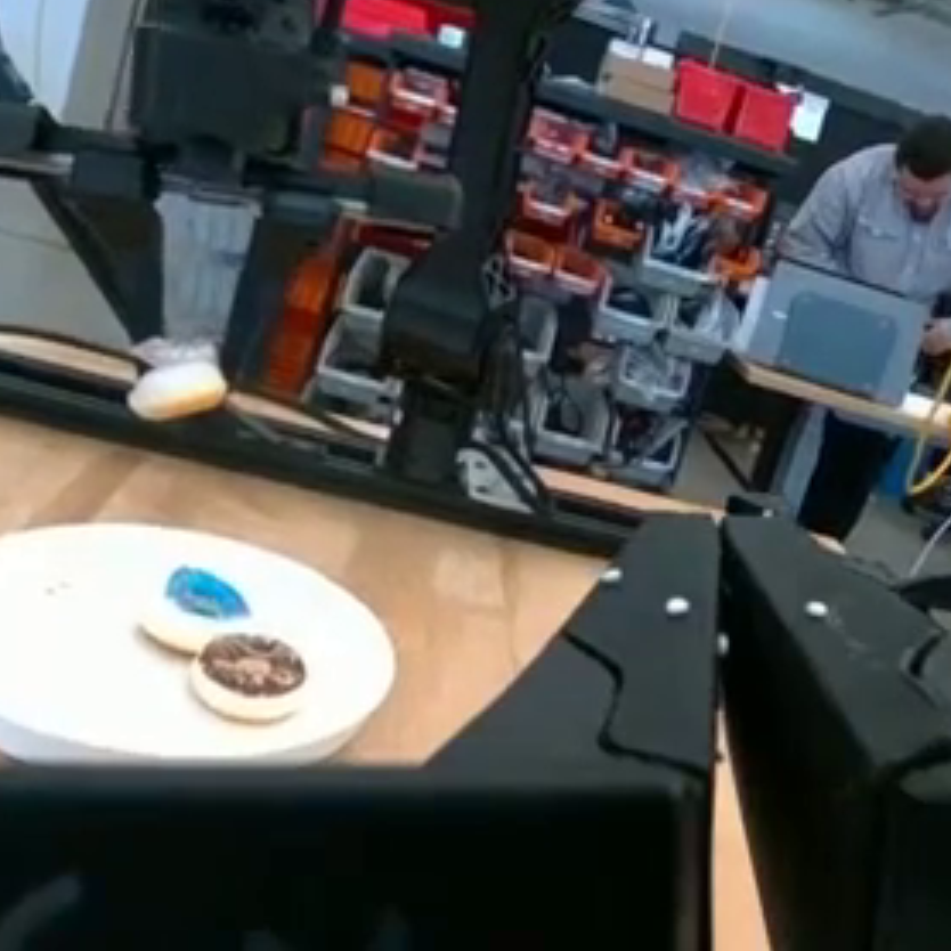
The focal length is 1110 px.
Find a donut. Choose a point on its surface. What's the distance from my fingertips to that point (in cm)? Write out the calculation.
Where the fingertips would meet: at (710, 534), depth ≈ 10.9 cm
Donut: at (244, 672), depth ≈ 46.4 cm
Forward = object depth − fingertip depth = 46.4 − 10.9 = 35.5 cm
Right of the fingertips ≈ -16.2 cm
Down from the fingertips ≈ 11.9 cm
Total distance = √(forward² + right² + down²) = √(35.5² + (-16.2)² + 11.9²) = 40.8 cm
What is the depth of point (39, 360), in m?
0.756
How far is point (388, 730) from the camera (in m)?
0.481
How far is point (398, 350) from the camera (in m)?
0.737
